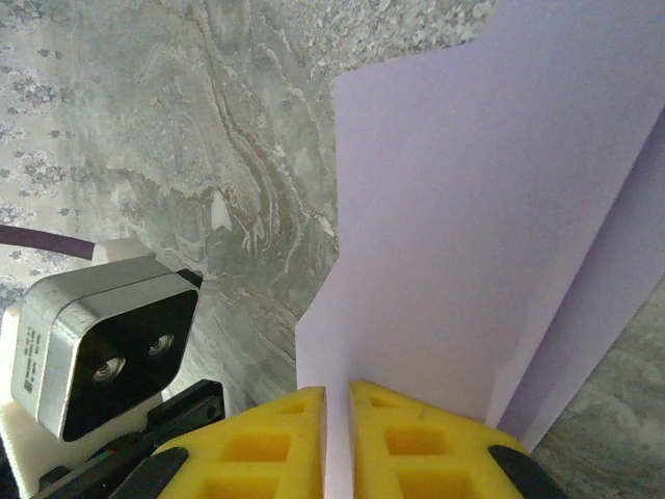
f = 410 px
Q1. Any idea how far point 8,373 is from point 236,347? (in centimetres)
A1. The Euclidean distance from point 8,373 to point 236,347 measures 8.7 centimetres.

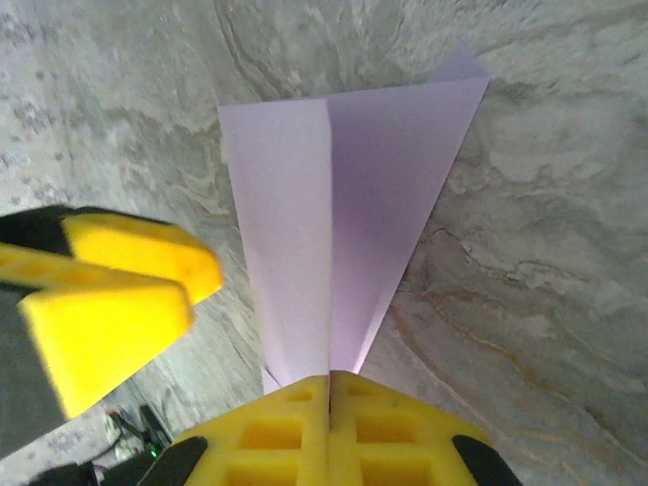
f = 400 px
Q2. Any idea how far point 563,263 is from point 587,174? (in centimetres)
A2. The Euclidean distance from point 563,263 to point 587,174 measures 1.8 centimetres.

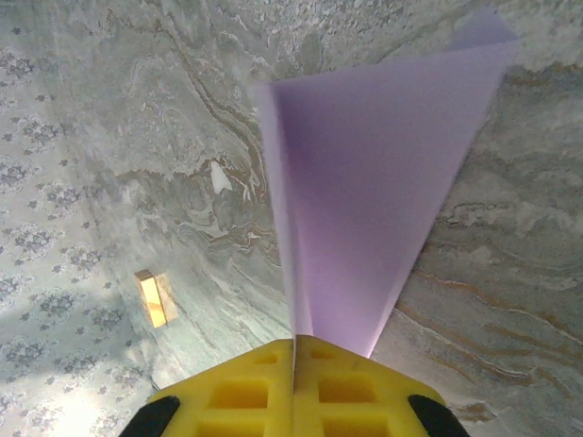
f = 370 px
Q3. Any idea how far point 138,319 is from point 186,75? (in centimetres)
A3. The Euclidean distance from point 138,319 to point 186,75 measures 50.3 centimetres.

